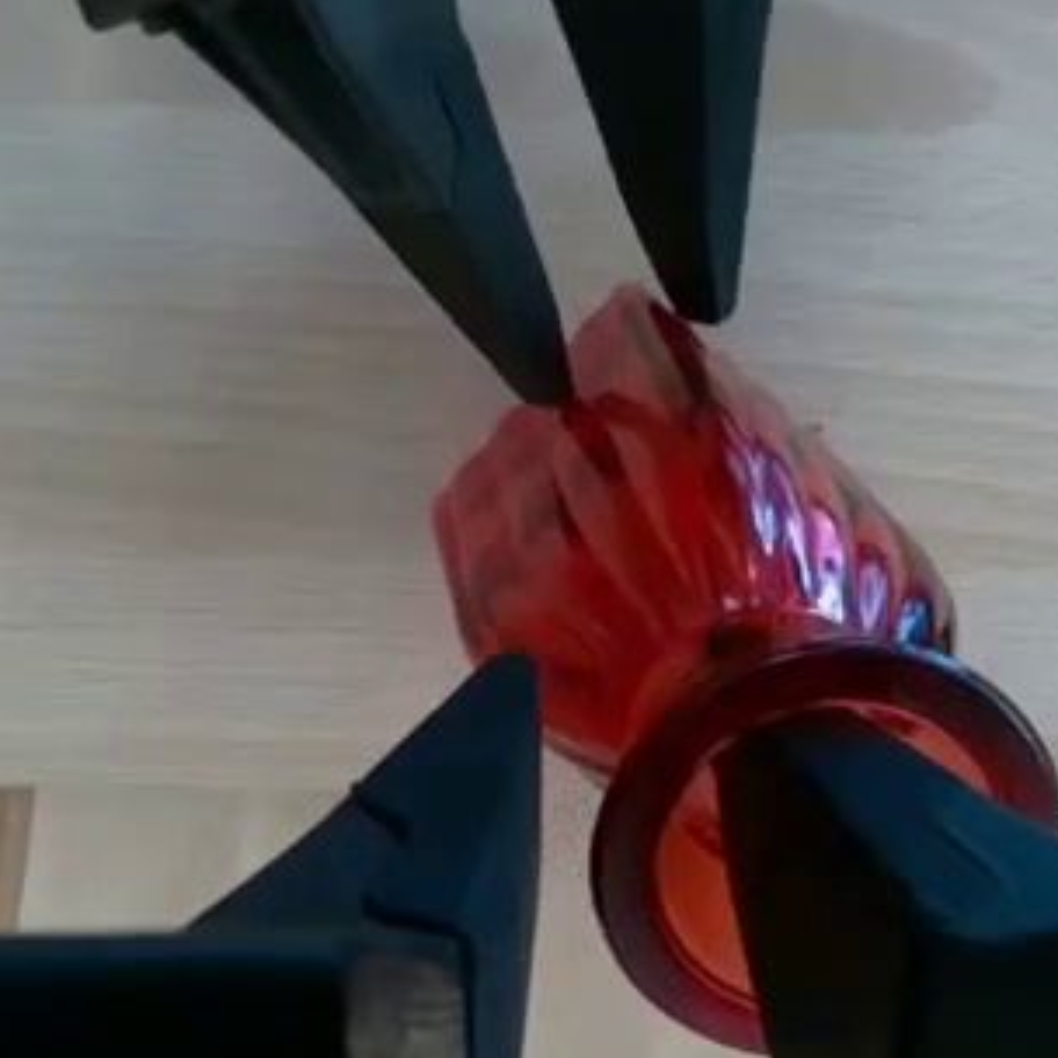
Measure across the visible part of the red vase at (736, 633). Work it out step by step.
Physical size ≈ 4.4 cm
Edges: (571, 756), (889, 520)
Size in pixels = √((889 - 571)² + (756 - 520)²) = 396 px
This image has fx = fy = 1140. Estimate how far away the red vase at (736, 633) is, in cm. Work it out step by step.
Depth = focal length · physical size / size in pixels = 1140 · 4.4 / 396 = 12.7 cm
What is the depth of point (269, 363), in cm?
21.2
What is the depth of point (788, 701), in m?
0.09
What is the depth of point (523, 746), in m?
0.08
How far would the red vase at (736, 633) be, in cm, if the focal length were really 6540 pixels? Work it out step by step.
Depth = focal length · physical size / size in pixels = 6540 · 4.4 / 396 = 72.7 cm
